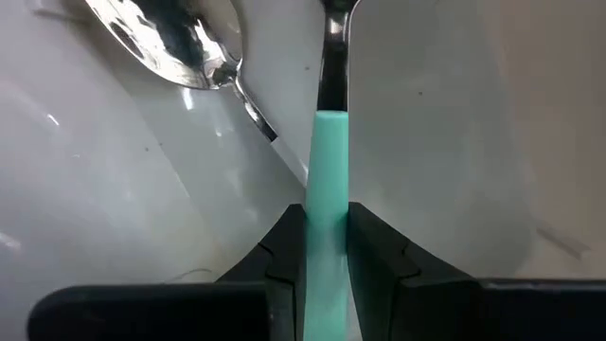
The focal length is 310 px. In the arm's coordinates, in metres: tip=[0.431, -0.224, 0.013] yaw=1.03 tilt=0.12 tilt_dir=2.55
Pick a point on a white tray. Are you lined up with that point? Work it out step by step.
White tray: pixel (113, 208)
Where the gripper would land: (331, 221)
Offset right in the image ≈ -0.083 m
Offset up in the image ≈ 0.000 m
Image right, in the arm's axes = (cos(yaw), sin(yaw)) = (cos(1.03), sin(1.03)) = (0.515, 0.857)
Image up, in the arm's axes = (-sin(yaw), cos(yaw)) = (-0.857, 0.515)
Move = offset right · image right + offset up · image up = -0.083 · (0.515, 0.857) + 0.000 · (-0.857, 0.515) = (-0.043, -0.071) m
Goal = tip + move = (0.431, -0.224) + (-0.043, -0.071) = (0.388, -0.295) m
Length of the move = √((-0.043)² + (-0.071)²) = 0.083 m
Lined up (within 0.02 m)? 0.083 ≥ 0.02, so no
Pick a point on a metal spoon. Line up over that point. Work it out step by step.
Metal spoon: pixel (180, 43)
Where the gripper would land: (331, 221)
Offset right in the image ≈ -0.049 m
Offset up in the image ≈ 0.059 m
Image right, in the arm's axes = (cos(yaw), sin(yaw)) = (cos(1.03), sin(1.03)) = (0.515, 0.857)
Image up, in the arm's axes = (-sin(yaw), cos(yaw)) = (-0.857, 0.515)
Move = offset right · image right + offset up · image up = -0.049 · (0.515, 0.857) + 0.059 · (-0.857, 0.515) = (-0.076, -0.012) m
Goal = tip + move = (0.431, -0.224) + (-0.076, -0.012) = (0.355, -0.236) m
Length of the move = √((-0.076)² + (-0.012)²) = 0.077 m
Lined up before the move (within 0.02 m)? 0.077 ≥ 0.02, so no
